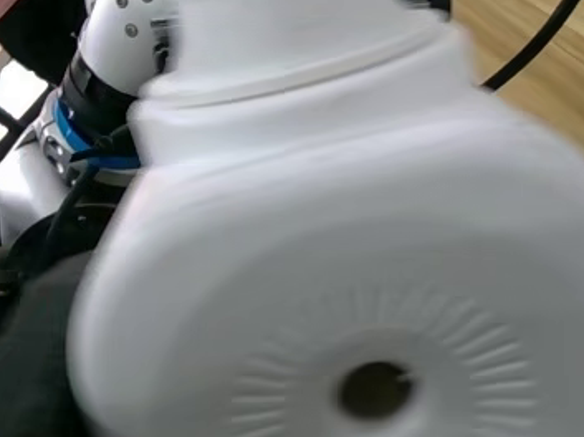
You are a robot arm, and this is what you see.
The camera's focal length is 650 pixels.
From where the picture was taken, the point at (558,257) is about 6 centimeters away.
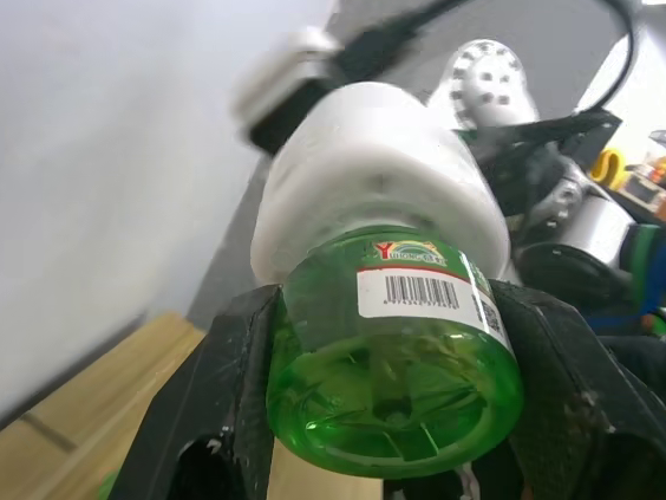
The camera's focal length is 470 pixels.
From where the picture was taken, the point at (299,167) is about 10 centimeters away.
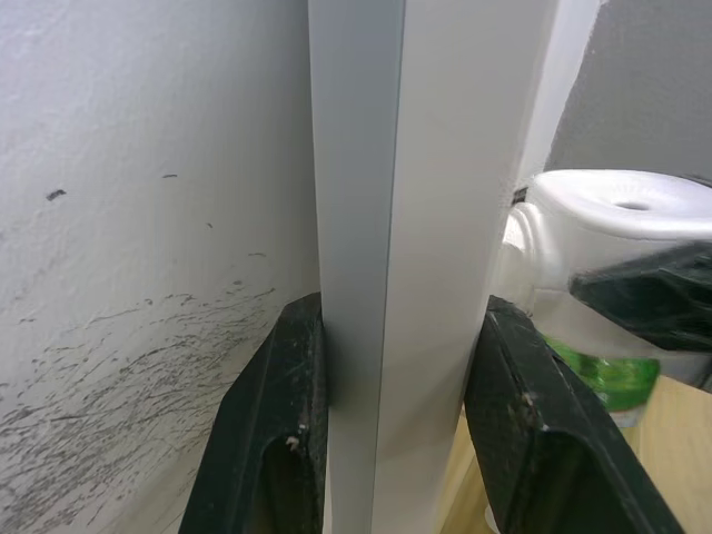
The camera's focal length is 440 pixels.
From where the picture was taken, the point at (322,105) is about 6 centimeters away.
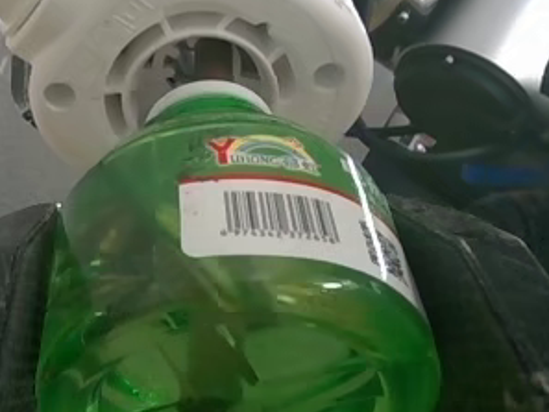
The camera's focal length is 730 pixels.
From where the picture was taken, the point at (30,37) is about 12 centimeters away.
